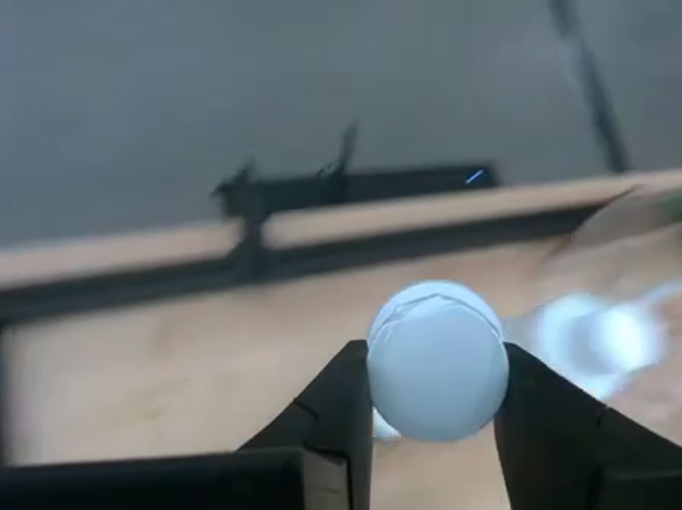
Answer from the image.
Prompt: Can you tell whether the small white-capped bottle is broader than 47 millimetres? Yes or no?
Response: no

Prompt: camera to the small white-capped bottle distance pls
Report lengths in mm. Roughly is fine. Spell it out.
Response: eighty-nine millimetres

